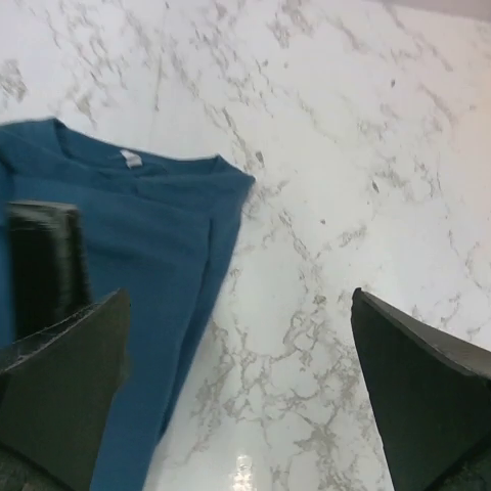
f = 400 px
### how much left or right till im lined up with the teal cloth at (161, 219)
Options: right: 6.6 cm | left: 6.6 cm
left: 6.6 cm

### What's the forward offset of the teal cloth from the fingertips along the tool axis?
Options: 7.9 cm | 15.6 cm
15.6 cm

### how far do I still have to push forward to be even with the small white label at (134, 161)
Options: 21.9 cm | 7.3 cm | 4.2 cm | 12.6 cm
21.9 cm

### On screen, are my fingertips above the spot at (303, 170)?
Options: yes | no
no

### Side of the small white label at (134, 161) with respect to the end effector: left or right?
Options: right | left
left

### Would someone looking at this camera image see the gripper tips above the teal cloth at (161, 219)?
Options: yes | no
no

